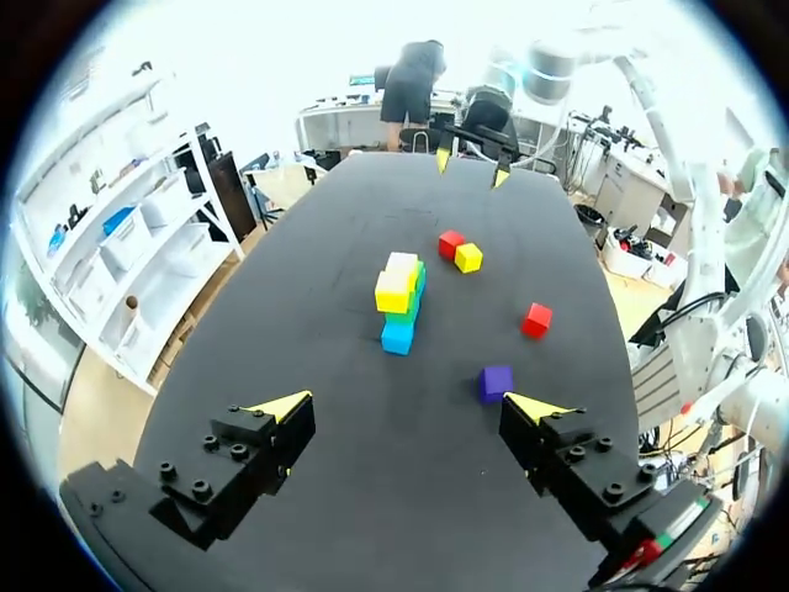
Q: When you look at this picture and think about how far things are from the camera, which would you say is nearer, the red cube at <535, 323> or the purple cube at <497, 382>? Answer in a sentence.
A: It's the purple cube.
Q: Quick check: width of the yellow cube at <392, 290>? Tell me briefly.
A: 3.2 centimeters or so.
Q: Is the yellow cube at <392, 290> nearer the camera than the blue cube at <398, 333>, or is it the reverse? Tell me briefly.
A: The yellow cube, it seems.
